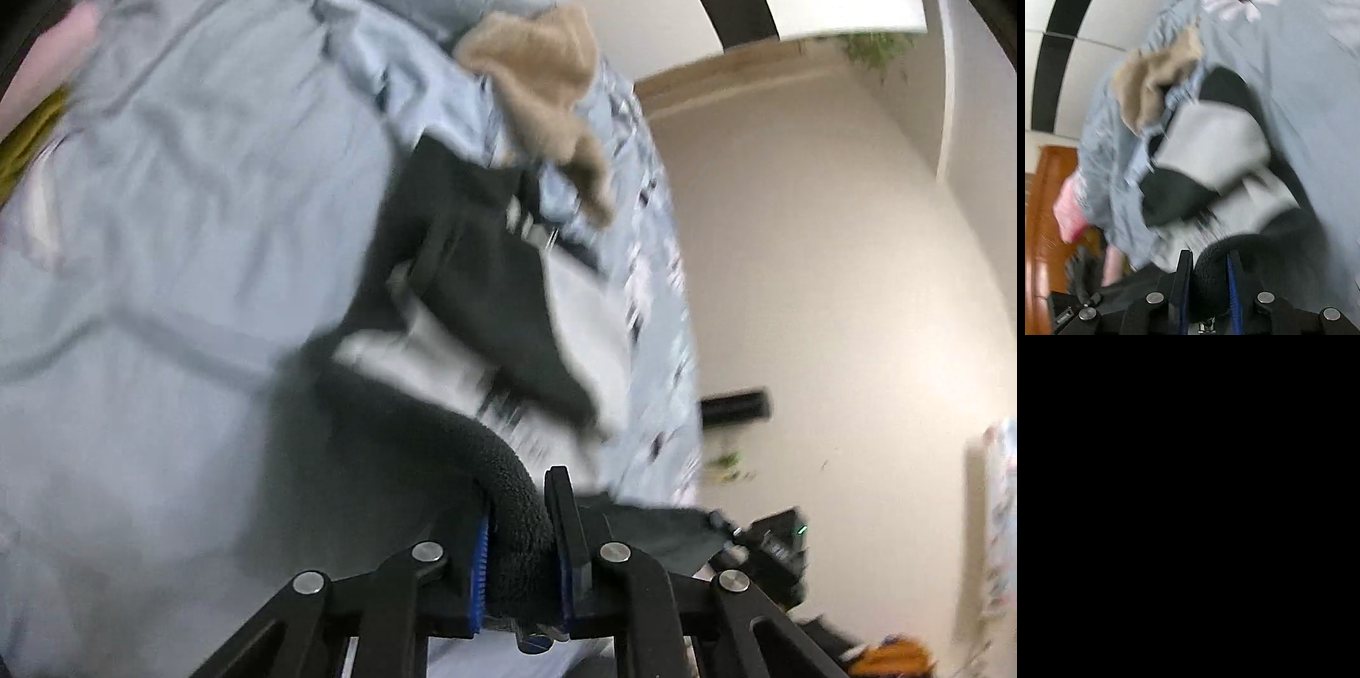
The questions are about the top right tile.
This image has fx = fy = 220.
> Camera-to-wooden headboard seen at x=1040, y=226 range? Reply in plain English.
The image puts the wooden headboard seen at x=1040, y=226 at a depth of 51.5in.
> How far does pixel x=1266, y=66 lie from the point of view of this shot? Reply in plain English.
The image puts pixel x=1266, y=66 at a depth of 10.7in.
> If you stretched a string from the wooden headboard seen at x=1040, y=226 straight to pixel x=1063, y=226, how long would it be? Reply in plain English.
Pixel x=1063, y=226 lies at a distance from the wooden headboard seen at x=1040, y=226 of about 25.6in.
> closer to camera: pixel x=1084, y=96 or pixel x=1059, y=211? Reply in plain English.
The nearer to the camera, of pixel x=1084, y=96 and pixel x=1059, y=211, is pixel x=1059, y=211.
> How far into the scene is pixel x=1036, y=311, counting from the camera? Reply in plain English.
Pixel x=1036, y=311 sits 36.0in from the camera.
